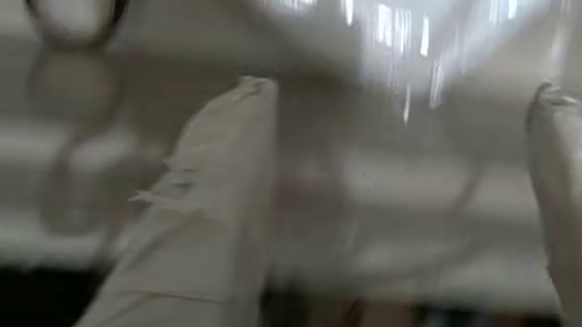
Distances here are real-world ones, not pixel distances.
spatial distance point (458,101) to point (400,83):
2 in
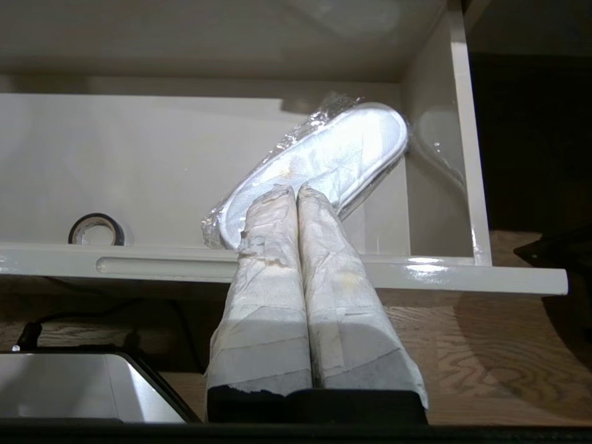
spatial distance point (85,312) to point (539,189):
42 in
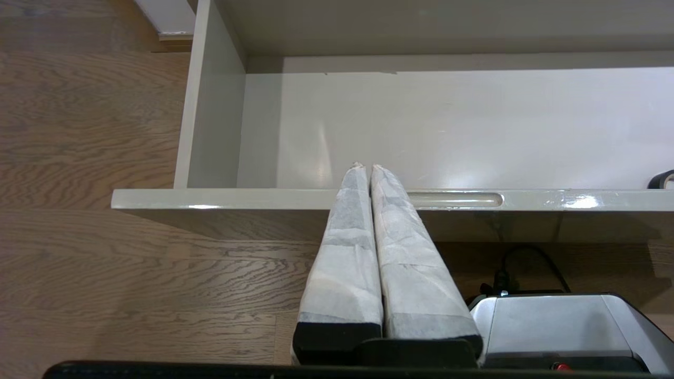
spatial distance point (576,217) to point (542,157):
9 in
